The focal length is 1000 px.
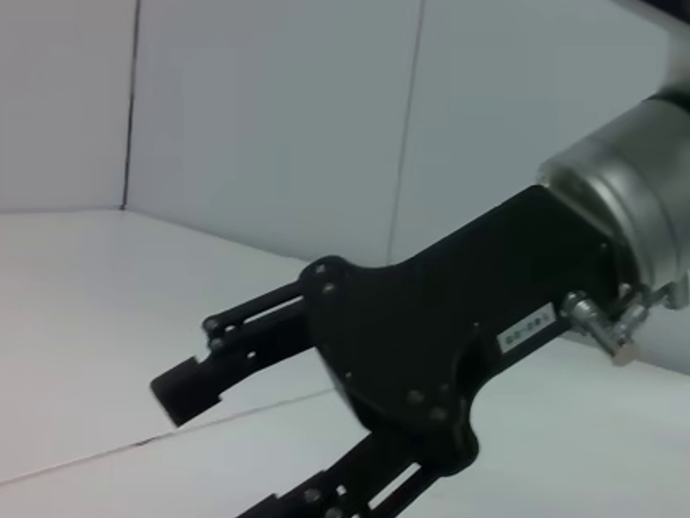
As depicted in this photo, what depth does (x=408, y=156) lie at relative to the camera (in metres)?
1.069

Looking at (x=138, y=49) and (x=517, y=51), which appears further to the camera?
(x=138, y=49)

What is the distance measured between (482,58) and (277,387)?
467 mm

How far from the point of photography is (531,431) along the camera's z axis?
66.2 cm

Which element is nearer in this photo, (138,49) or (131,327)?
(131,327)

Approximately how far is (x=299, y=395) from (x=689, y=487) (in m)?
0.257

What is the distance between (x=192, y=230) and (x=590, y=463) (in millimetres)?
752

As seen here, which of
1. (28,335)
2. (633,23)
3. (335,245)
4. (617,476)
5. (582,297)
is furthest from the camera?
(335,245)

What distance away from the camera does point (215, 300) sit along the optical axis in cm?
91.8

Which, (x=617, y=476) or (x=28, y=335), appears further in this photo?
(x=28, y=335)

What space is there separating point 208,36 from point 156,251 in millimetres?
288

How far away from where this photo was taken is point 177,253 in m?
1.112

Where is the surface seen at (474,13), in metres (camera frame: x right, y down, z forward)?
(0.130, -0.246, 1.010)

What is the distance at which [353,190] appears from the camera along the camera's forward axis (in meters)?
1.115

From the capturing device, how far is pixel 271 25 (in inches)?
46.05

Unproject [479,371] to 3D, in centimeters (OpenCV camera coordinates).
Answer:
(4.4, 3.7, 32.2)

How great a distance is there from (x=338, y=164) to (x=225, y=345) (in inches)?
30.61

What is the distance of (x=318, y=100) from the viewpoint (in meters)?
1.137

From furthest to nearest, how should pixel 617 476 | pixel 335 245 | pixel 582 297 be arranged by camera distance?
pixel 335 245 → pixel 617 476 → pixel 582 297

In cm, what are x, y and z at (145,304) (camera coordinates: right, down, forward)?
(-17.3, 3.9, 87.4)

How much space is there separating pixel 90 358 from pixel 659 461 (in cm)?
39.3

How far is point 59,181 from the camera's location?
1258 millimetres

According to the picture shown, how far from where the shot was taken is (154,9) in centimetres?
126.9
